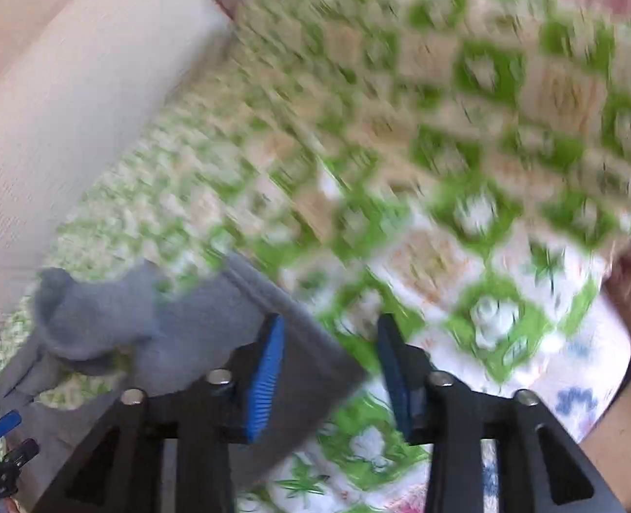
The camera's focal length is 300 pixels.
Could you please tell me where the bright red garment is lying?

The garment is actually grey, and it is lying on the patterned fabric at the lower left.

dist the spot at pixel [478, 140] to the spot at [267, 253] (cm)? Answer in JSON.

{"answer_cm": 15.3}

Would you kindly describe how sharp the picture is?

The picture is rather soft and blurry, especially towards the upper left.

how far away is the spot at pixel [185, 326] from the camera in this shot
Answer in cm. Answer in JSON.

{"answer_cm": 20.0}

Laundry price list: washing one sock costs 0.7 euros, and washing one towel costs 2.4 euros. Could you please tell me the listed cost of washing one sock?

0.7 euros

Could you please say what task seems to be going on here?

The gripper seems to be reaching down to handle a piece of clothing on a bed or similar covered surface.

